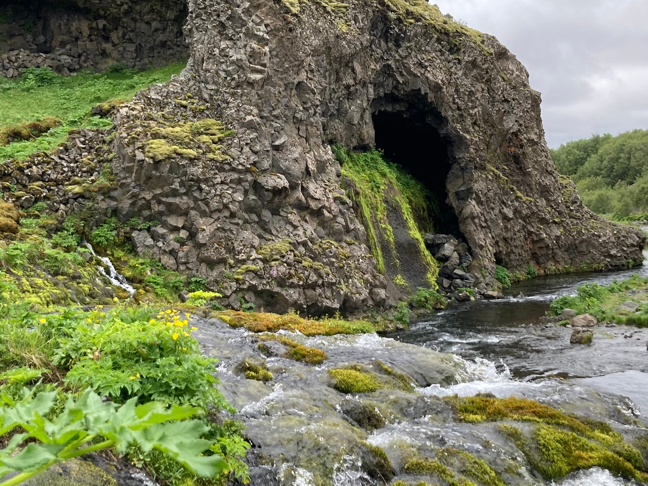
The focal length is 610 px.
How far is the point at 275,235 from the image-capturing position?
19.4m

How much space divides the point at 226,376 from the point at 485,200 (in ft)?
84.4

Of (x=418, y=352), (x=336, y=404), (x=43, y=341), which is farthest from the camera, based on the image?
(x=418, y=352)

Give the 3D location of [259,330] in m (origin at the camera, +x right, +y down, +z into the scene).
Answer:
(-1.37, 1.85, 12.94)

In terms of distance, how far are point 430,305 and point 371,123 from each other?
31.2ft

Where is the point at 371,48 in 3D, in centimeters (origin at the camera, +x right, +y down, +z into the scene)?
(224, -917, 2846)

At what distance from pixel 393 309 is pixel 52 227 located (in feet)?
38.3

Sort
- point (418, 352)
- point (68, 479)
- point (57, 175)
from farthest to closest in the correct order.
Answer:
point (57, 175)
point (418, 352)
point (68, 479)

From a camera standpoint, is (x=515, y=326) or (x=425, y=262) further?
(x=425, y=262)

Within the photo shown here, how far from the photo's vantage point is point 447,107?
101ft

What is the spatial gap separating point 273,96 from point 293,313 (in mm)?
8413

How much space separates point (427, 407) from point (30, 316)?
564 centimetres

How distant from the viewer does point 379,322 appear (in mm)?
20488

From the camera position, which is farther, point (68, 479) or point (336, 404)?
point (336, 404)

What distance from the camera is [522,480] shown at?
23.0 feet

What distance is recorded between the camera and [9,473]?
5808 millimetres

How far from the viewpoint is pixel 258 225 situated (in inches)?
764

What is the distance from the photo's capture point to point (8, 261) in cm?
1384

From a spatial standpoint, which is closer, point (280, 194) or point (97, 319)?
point (97, 319)

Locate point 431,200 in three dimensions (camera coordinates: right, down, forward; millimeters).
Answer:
(5918, -2349, 33469)

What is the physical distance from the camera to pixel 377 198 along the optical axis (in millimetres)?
27304

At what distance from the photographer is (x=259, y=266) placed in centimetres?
1818

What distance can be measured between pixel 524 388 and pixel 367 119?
65.9 ft
